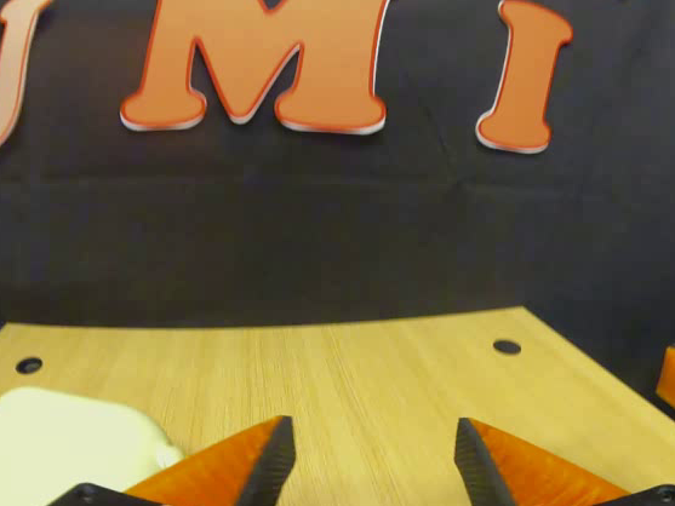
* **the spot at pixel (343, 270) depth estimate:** 25.8 in.
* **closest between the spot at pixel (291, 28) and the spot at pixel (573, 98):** The spot at pixel (291, 28).
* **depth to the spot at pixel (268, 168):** 21.6 in.
